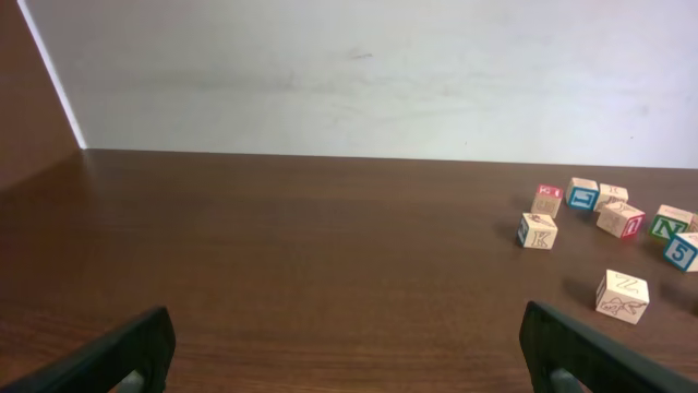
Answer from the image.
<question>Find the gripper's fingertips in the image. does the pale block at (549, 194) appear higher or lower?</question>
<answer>higher</answer>
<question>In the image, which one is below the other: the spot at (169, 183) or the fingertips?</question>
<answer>the fingertips</answer>
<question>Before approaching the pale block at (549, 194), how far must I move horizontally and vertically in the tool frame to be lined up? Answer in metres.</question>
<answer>right 0.257, then down 0.124</answer>
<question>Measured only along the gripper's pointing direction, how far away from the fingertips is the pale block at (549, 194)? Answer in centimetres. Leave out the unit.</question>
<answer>33.9</answer>
